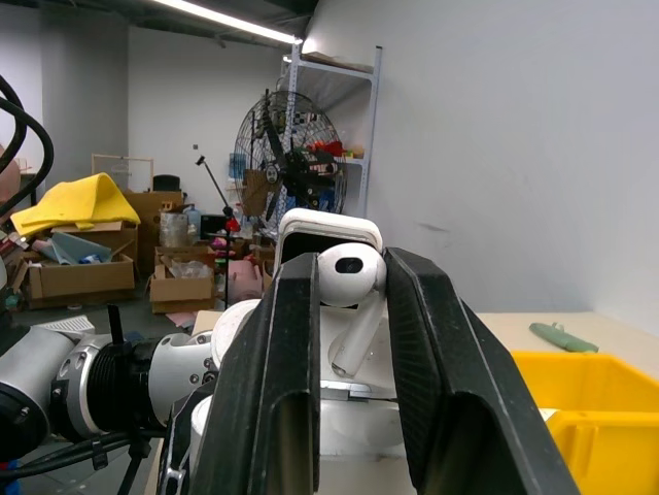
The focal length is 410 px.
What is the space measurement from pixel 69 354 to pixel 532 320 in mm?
819

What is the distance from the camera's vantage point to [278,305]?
69mm

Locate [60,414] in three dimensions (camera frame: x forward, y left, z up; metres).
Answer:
(0.245, 0.161, -0.103)

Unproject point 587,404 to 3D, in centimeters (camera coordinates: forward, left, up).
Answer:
(46.2, -30.5, -18.3)

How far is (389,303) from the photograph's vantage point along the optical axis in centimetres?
9.4

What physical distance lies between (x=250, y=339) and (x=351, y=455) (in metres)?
0.054

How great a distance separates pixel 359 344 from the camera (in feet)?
0.365

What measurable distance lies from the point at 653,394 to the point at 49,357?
539 mm

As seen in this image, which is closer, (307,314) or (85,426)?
(307,314)

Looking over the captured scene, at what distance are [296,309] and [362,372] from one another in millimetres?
51

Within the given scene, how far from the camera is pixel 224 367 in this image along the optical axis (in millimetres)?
64

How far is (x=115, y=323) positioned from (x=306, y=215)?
19.2cm

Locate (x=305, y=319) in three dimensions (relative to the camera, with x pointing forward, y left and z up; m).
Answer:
(0.066, 0.003, -0.012)

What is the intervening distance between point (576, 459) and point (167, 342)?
33.4cm

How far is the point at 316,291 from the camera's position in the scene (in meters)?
0.076

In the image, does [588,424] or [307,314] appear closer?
[307,314]

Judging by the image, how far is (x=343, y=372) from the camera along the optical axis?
0.347ft

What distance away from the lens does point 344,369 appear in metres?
0.105

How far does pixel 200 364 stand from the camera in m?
0.251

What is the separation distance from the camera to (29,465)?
0.239 metres
